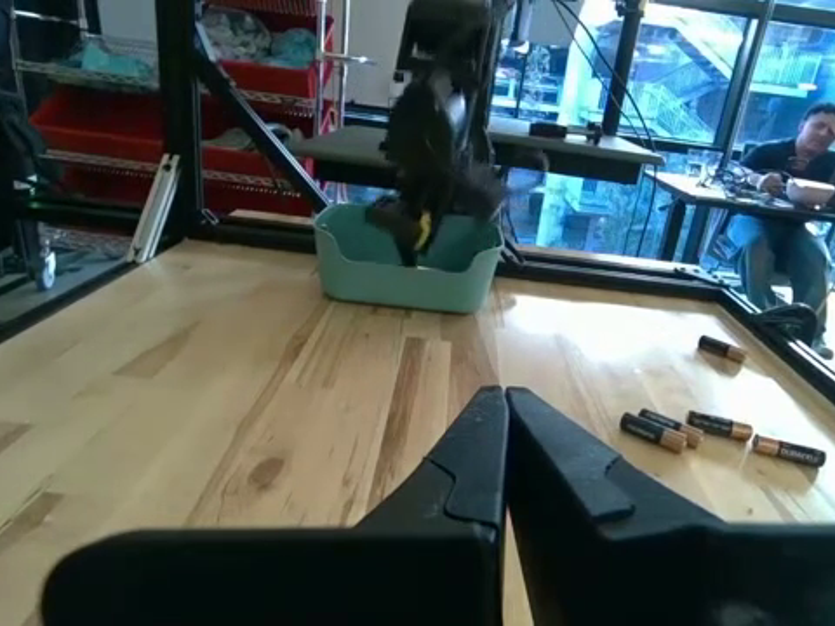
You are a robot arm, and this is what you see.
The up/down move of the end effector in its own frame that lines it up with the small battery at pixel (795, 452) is 19.3 centimeters down.
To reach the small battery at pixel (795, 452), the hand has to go right.
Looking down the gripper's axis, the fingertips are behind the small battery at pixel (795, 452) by 26.3 centimeters.
